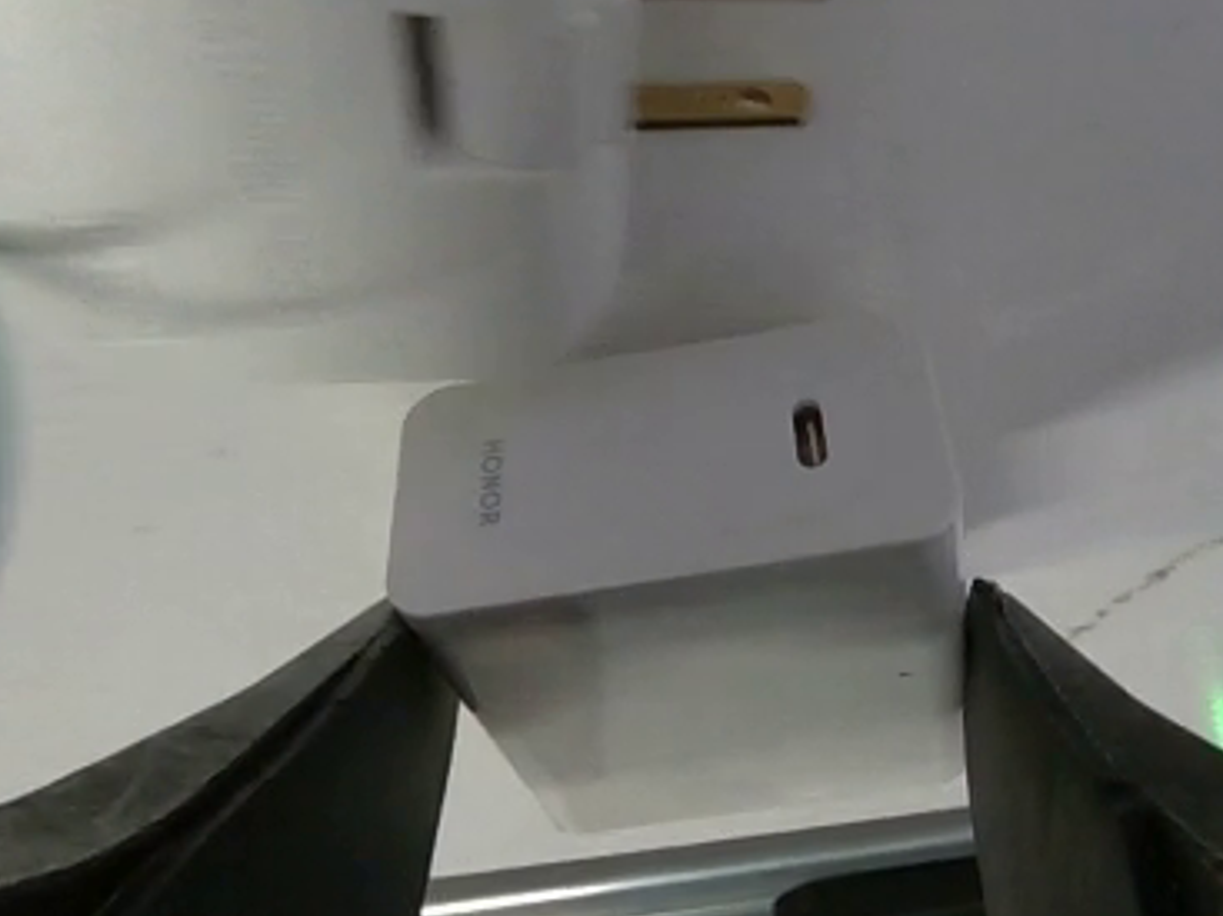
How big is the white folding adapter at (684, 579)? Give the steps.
True span: about 5.2 cm
Opposite edges: (403, 613), (953, 547)
Span in the image = sqrt((953 - 403)^2 + (613 - 547)^2) = 554 px
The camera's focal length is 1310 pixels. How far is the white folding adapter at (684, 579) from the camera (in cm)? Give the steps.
Depth = focal length * true span / span in the image = 1310 * 5.2 / 554 = 12.3 cm
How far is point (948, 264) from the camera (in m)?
0.142
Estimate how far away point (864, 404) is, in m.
0.131
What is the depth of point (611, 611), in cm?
12.6
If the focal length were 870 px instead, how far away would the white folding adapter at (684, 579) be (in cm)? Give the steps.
Depth = focal length * true span / span in the image = 870 * 5.2 / 554 = 8.2 cm
